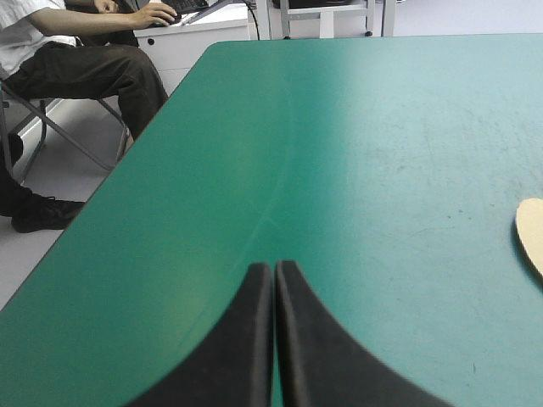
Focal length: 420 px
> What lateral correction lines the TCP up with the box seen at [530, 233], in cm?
21.5 right
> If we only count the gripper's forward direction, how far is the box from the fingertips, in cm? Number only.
20.7
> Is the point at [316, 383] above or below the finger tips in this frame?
below
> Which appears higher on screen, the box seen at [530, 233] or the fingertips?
the box seen at [530, 233]
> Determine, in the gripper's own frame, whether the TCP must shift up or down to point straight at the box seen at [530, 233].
down
